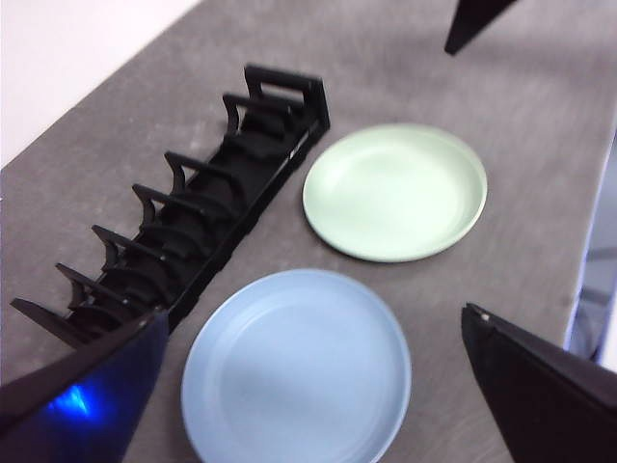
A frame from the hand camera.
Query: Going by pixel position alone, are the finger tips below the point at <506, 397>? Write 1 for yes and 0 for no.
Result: 0
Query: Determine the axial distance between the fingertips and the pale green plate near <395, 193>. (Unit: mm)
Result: about 380 millimeters
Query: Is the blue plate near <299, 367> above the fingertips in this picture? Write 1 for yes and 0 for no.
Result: 0
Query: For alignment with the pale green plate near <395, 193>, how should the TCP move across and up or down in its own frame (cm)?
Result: 9.3 centimeters right / 6.5 centimeters down
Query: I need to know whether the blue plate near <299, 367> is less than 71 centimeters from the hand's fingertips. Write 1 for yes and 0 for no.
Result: 1
